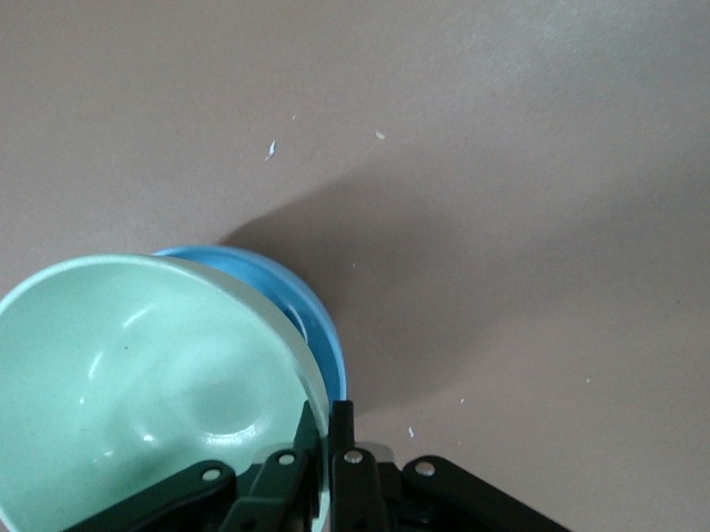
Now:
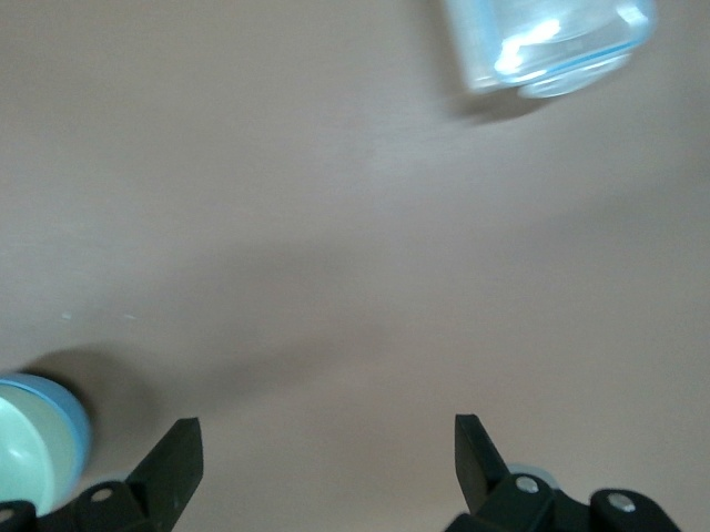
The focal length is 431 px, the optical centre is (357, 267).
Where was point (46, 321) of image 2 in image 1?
[241, 163]
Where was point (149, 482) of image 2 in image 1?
on the gripper
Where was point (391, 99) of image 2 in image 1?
out of view
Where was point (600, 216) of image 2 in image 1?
out of view
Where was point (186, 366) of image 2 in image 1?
[494, 220]
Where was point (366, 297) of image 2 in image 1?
out of view
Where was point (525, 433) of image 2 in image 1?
out of view
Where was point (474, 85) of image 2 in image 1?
out of view
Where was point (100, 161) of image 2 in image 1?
out of view
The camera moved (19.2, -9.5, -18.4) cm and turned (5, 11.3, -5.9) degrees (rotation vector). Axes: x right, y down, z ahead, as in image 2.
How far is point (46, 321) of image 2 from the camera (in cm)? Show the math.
Match in image 1: (241, 163)
Lens distortion: small
With the camera's turn undone = (241, 163) rotated by (-5, -11.3, 5.9) degrees = (157, 180)
Disparity in y = 180 − 321 = -141 px
Pixels from centre = 180 − 267 = -87 px
Depth = (focal length × move down − pixels from centre × move ahead) / disparity = (431 × (-9.5) − (-87) × (-18.4)) / (-141) = (-4094.5 − 1600.8) / (-141) = -5695.3 / (-141) = 40.4 cm
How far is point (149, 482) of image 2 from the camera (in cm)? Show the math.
Match in image 1: it moves with the camera, so can't triangulate
Estimated depth ≈ 11.4 cm
